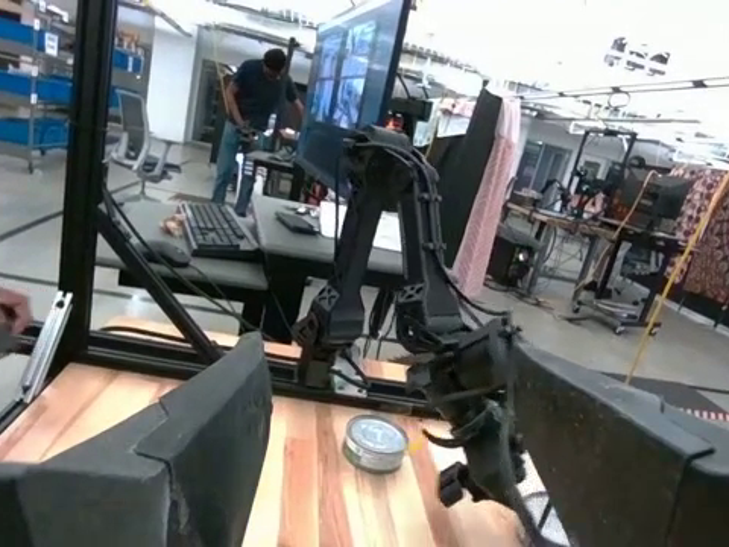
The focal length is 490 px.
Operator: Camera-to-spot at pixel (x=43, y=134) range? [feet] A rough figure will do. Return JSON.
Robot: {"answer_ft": 16}
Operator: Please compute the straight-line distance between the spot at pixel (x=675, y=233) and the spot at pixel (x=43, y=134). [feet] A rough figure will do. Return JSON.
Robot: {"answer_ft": 20}
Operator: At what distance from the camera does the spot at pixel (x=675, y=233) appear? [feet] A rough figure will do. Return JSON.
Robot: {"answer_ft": 15}
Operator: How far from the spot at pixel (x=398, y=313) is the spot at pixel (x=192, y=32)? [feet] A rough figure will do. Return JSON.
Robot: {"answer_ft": 17}
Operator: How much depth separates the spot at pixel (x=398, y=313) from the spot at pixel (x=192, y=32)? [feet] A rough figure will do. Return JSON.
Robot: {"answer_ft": 14}
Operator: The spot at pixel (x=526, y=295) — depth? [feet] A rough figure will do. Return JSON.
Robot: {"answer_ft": 17}
